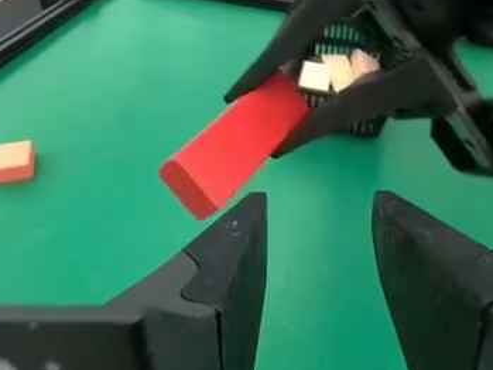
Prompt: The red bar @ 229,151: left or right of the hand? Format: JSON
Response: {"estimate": "left"}

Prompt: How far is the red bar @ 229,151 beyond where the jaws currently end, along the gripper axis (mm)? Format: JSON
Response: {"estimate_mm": 59}

